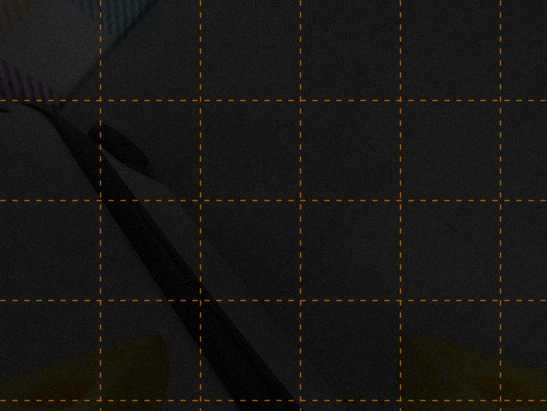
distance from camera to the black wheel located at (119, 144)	34.6 cm
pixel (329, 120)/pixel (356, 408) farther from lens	pixel (329, 120)
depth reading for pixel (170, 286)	17.3 cm
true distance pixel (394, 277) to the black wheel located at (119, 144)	26.2 cm
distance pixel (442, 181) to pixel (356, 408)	16.4 cm
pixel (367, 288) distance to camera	26.1 cm
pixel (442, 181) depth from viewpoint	26.1 cm
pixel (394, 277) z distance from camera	25.7 cm
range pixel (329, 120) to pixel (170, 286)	19.3 cm
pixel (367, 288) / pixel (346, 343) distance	4.0 cm
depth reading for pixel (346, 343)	25.7 cm
